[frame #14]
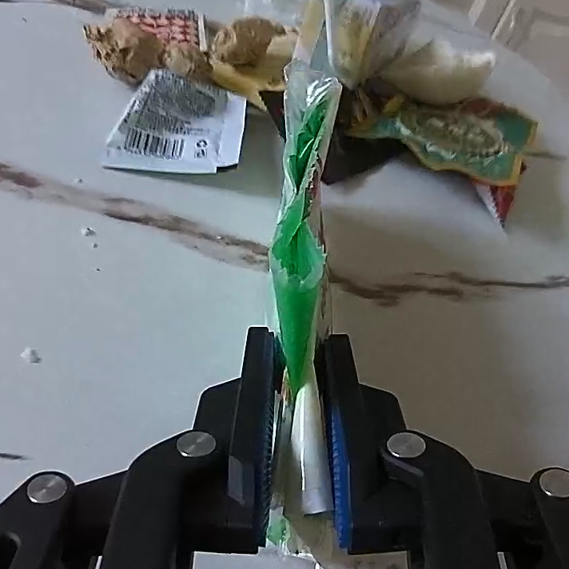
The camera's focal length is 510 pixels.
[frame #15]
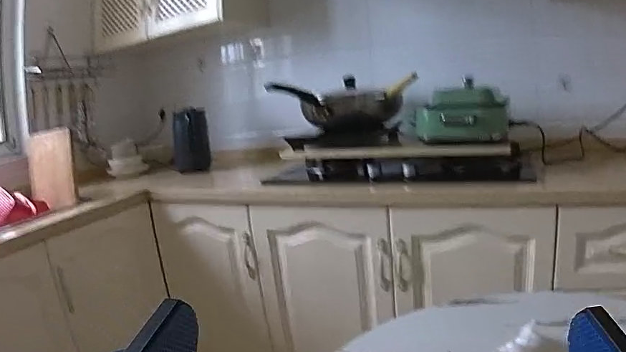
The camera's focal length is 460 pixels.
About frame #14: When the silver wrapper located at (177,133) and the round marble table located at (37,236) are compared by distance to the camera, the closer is the round marble table.
